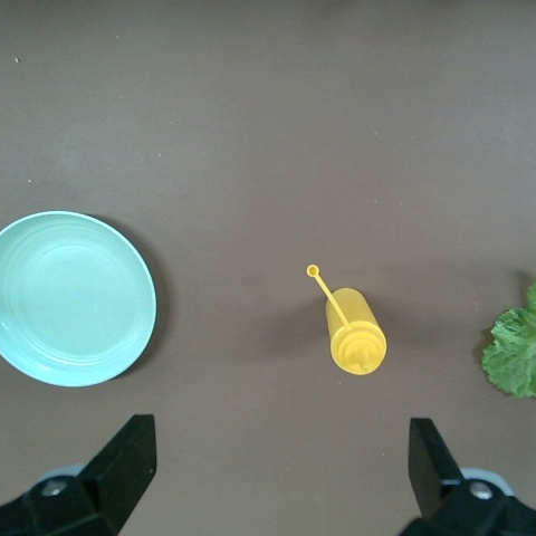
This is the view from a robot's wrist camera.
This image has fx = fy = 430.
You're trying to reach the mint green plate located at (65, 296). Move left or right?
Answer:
Left.
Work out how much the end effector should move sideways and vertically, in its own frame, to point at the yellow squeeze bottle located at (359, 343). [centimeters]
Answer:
Right: 4.8 centimeters, then down: 2.2 centimeters.
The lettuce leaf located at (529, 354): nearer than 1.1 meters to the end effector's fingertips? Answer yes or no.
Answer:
Yes.
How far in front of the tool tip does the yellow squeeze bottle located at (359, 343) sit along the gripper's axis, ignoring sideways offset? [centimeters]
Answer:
18.8 centimeters.
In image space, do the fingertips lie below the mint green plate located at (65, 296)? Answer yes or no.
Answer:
Yes.
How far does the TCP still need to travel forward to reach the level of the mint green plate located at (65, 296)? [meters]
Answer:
0.333 meters.
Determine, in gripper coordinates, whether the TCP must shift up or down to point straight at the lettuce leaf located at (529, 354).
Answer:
Down.
